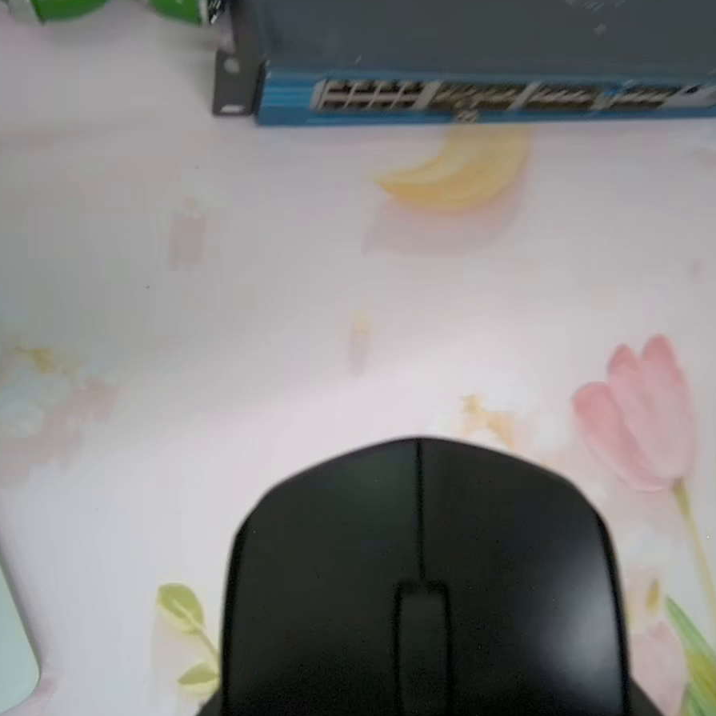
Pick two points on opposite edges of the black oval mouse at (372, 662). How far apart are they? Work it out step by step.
Real size ≈ 5.4 cm
Edges: (222, 662), (626, 662)
Apparent size = 626 - 222 = 404 px
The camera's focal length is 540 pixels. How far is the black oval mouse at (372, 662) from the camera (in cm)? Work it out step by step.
Distance from the camera = focal length × real size / apparent size = 540 × 5.4 / 404 = 7.2 cm
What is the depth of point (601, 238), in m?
0.371
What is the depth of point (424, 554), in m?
0.074
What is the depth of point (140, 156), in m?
0.259
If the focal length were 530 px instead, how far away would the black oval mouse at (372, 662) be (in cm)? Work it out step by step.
Distance from the camera = focal length × real size / apparent size = 530 × 5.4 / 404 = 7.1 cm
